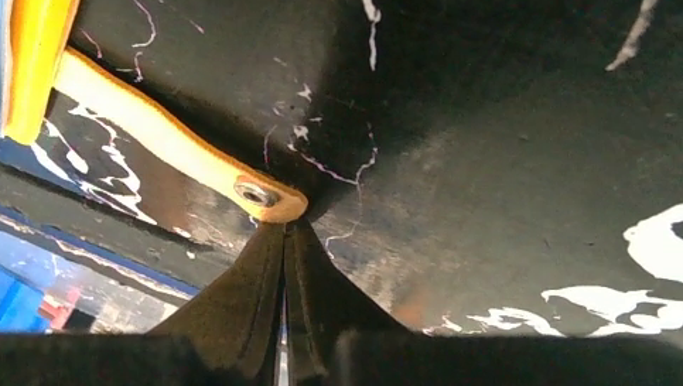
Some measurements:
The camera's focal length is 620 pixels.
Q1. Pick the farther one: the surface at (62, 51) or the surface at (9, 204).
A1. surface at (9, 204)

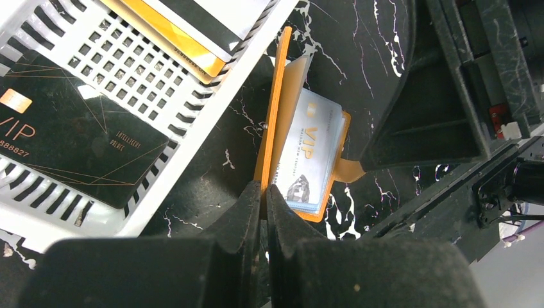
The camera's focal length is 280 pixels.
Q2. Pick the farther one: the surface at (161, 135) or the surface at (463, 59).
A2. surface at (161, 135)

